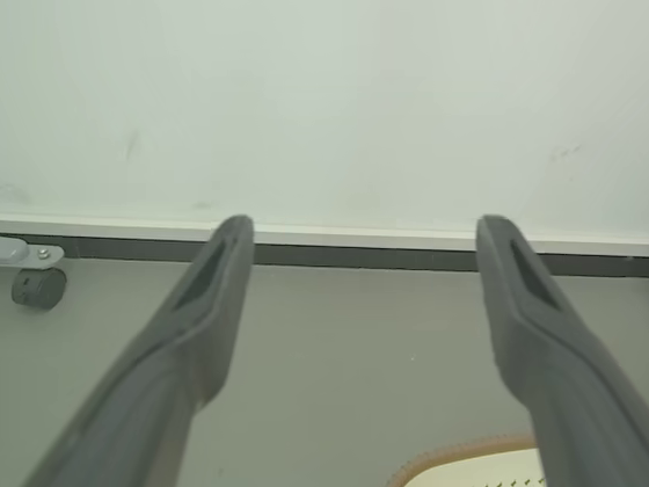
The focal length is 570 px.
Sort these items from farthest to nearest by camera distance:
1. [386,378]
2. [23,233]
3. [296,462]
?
1. [23,233]
2. [386,378]
3. [296,462]

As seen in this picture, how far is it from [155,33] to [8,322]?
1.348 ft

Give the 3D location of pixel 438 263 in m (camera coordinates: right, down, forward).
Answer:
(0.174, 0.029, 0.835)

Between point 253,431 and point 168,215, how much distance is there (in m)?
0.324

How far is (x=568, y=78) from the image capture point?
2.170 feet

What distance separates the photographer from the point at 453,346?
737mm

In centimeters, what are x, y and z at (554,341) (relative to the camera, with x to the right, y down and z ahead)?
(3.4, 1.4, 8.1)

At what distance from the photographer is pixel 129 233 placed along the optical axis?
0.794m

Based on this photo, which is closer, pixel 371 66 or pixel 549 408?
pixel 549 408

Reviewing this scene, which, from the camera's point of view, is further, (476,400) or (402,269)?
(402,269)

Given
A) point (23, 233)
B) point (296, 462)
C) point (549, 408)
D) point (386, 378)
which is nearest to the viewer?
point (549, 408)

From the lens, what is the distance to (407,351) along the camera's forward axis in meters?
0.726

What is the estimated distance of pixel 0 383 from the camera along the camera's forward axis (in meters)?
0.665

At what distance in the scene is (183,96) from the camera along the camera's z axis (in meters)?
0.690

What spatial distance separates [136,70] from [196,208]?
0.654ft

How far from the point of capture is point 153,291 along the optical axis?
0.785m

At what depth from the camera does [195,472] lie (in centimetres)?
59.7

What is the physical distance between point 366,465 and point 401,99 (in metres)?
0.427

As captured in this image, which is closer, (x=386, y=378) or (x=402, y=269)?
(x=386, y=378)

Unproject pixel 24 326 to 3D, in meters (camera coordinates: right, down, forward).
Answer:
(-0.375, 0.104, 0.730)

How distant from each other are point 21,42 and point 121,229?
0.263 metres

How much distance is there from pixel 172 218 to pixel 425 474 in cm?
50.1

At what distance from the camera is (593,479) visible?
0.211 ft
